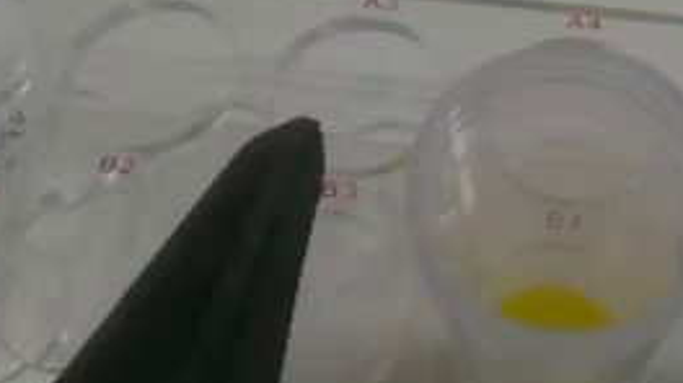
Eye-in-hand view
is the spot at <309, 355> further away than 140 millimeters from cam Yep.
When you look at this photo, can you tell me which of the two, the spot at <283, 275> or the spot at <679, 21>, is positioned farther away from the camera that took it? The spot at <679, 21>.
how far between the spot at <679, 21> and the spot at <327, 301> Best guess: 116 millimeters.
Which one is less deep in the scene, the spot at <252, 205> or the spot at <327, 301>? Pretty sure it's the spot at <252, 205>.
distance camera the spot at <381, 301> Roughly 193 millimeters.
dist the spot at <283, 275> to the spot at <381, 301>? It comes to 95 millimeters.
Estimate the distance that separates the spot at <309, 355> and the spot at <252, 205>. Best guess: 101 millimeters.
